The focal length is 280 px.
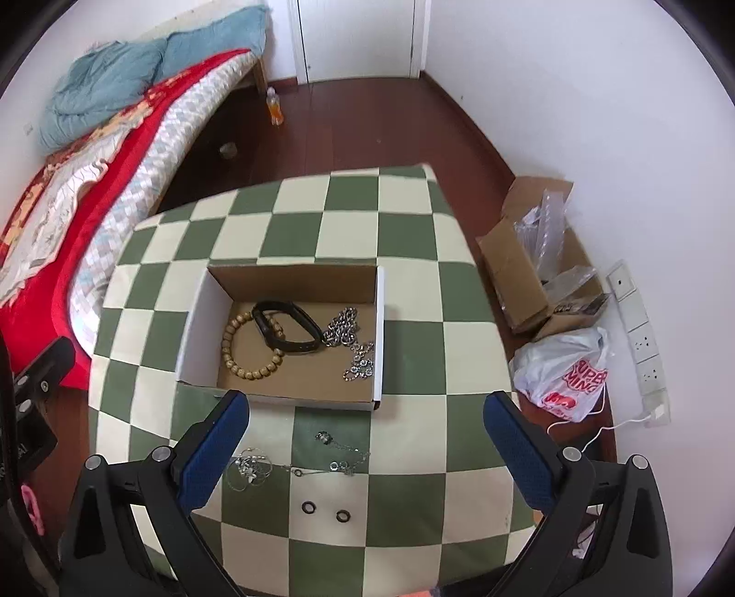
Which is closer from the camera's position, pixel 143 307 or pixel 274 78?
pixel 143 307

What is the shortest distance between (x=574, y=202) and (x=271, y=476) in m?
1.018

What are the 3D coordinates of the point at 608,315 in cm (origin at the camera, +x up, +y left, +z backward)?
(-0.9, -69.8, -59.2)

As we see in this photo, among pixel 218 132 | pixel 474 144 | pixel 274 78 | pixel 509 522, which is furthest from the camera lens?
pixel 274 78

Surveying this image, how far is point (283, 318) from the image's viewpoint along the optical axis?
1.018 feet

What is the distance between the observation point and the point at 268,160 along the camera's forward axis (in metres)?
1.148

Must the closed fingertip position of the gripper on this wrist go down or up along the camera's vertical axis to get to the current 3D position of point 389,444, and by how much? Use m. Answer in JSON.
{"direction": "down", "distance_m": 0.093}

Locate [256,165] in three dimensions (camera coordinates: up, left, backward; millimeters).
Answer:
(694, 518, -1138)

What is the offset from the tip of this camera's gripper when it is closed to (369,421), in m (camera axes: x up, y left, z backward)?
(-0.071, -0.003, -0.136)

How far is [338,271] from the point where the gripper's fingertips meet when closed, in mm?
159

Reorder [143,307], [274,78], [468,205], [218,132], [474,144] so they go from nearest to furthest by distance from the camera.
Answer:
[143,307]
[468,205]
[474,144]
[218,132]
[274,78]

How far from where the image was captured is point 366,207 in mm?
383

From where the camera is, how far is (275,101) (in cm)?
118.6

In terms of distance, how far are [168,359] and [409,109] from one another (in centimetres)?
175.0

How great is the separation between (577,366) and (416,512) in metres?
0.564

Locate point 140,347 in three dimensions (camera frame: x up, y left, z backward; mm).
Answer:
(-49, 308, -295)

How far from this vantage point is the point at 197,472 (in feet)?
0.207

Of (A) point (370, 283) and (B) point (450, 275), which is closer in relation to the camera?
(A) point (370, 283)

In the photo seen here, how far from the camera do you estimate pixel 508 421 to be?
0.277 ft

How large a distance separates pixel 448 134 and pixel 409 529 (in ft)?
5.240

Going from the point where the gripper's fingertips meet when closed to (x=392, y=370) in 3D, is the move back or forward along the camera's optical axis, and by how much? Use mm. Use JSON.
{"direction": "forward", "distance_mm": 158}

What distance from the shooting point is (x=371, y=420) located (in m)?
0.266

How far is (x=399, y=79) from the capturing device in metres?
1.639

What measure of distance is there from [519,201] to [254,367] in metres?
0.806

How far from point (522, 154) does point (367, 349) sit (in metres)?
1.101

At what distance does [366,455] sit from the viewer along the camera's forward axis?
25.1 centimetres

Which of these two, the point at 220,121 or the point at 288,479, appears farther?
the point at 220,121
